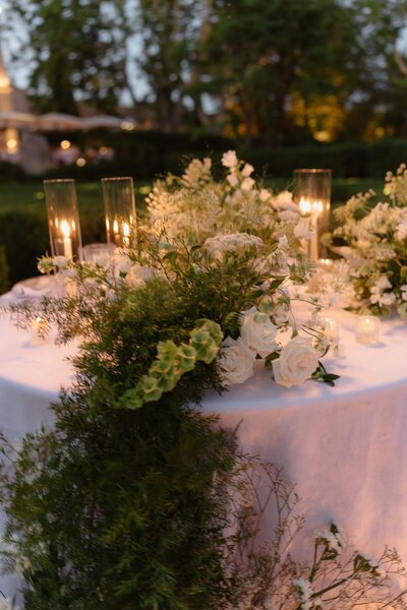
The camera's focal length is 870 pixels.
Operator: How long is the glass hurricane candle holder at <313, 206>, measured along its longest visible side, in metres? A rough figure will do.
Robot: 0.2
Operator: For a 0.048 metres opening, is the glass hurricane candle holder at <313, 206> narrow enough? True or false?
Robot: false
